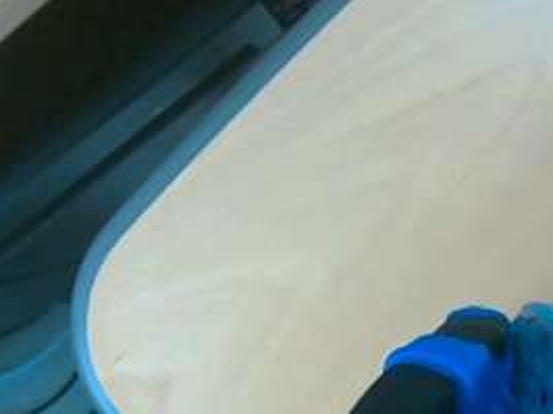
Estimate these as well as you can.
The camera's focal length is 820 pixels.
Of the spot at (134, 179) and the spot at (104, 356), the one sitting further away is the spot at (134, 179).
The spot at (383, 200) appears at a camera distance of 12 in.
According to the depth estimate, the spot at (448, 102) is 11 in from the camera.
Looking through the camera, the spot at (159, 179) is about 12 in away.
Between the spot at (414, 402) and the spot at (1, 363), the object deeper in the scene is the spot at (1, 363).
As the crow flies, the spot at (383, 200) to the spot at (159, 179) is 3 in.
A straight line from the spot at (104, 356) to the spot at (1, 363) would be 31 in long.
